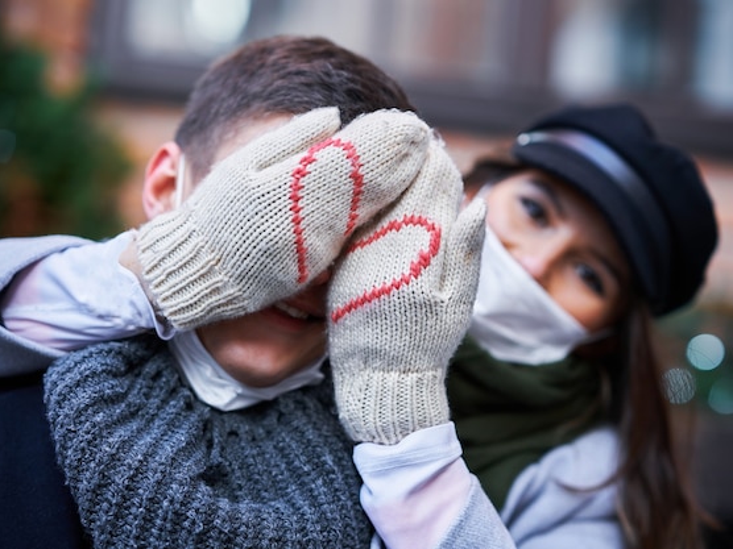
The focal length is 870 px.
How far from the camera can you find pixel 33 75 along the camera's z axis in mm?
2132

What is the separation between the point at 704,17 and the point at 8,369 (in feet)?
9.66

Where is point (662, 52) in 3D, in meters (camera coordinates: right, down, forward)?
(1.08, -0.81, 3.18)

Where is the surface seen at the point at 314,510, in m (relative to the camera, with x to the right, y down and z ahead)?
(-0.06, 0.26, 0.97)

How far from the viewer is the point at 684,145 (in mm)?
2900

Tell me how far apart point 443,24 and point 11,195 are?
5.25ft

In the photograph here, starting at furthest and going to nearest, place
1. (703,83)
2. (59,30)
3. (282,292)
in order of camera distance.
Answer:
(703,83), (59,30), (282,292)

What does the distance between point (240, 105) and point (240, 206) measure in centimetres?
21

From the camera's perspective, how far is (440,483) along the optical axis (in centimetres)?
98

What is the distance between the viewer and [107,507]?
896 millimetres

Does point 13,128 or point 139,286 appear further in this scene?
point 13,128

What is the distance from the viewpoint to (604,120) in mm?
1555

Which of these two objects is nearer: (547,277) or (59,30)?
(547,277)

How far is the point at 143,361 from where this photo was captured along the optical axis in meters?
1.03

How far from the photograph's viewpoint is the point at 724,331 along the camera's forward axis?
2.56 m

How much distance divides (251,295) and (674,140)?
2.33m

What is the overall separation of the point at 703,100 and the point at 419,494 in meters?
2.53

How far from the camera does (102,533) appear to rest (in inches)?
35.2

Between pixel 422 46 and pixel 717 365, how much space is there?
4.65ft

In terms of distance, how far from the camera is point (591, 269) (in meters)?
1.56

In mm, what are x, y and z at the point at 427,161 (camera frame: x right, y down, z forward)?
(71, -131, 1005)

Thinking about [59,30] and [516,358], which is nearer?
[516,358]

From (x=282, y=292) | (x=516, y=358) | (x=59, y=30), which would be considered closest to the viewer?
(x=282, y=292)
